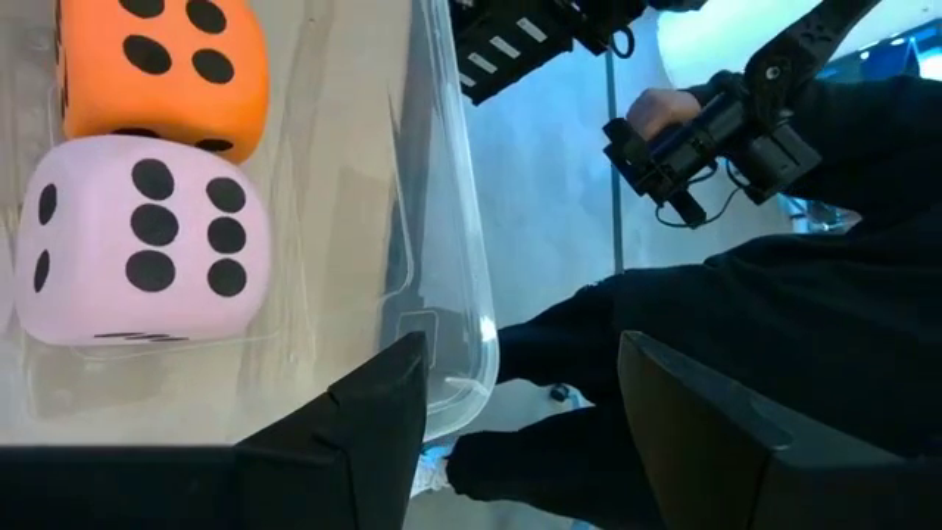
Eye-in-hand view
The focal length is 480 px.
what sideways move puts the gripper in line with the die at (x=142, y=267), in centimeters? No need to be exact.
14 centimeters left
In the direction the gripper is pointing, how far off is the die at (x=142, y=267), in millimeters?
74 millimeters
